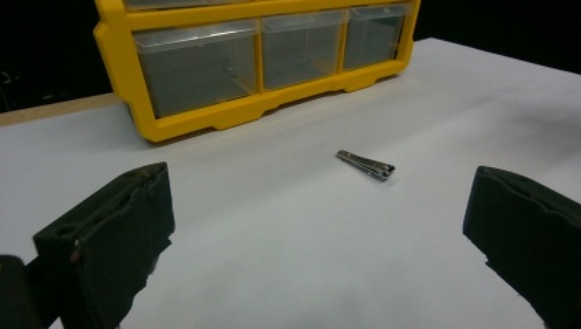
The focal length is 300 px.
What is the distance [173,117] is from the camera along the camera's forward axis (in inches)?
11.72

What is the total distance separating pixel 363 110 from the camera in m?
0.37

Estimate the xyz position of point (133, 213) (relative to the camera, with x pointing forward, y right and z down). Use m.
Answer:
(0.072, -0.038, 0.012)

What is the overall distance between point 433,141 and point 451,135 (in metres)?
0.03

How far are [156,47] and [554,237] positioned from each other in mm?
276

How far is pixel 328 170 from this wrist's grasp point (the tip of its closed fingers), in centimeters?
16.1

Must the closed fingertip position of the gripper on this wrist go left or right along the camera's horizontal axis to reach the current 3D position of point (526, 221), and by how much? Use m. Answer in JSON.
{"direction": "right", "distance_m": 0.045}

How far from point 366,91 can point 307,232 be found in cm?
27.2

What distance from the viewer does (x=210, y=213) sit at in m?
0.23

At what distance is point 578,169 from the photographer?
0.28 metres

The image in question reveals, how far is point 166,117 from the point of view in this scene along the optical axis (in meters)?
0.30

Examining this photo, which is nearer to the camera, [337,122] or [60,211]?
[60,211]

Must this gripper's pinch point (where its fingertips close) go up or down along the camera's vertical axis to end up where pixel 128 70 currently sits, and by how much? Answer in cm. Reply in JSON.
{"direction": "up", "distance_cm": 8.6}

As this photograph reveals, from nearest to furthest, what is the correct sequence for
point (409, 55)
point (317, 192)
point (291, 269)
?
1. point (291, 269)
2. point (317, 192)
3. point (409, 55)

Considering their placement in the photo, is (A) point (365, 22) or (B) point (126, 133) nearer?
(B) point (126, 133)

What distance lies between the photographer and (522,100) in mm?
406

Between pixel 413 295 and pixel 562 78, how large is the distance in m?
0.51

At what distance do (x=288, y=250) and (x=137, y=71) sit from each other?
0.19m

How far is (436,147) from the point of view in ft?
1.01

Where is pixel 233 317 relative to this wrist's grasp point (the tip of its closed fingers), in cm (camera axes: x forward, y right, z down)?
(5.2, -4.1, 7.8)

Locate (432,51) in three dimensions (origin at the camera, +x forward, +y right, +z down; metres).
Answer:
(0.579, 0.277, -0.222)

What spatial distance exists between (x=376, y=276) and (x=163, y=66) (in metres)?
0.25

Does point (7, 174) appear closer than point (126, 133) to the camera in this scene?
Yes

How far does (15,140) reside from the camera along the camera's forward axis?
0.30 m

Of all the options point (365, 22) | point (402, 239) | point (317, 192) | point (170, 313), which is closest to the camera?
point (170, 313)

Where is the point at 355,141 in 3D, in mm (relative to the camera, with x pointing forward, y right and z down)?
(314, 68, -24)

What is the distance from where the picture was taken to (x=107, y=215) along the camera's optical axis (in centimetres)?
6.5
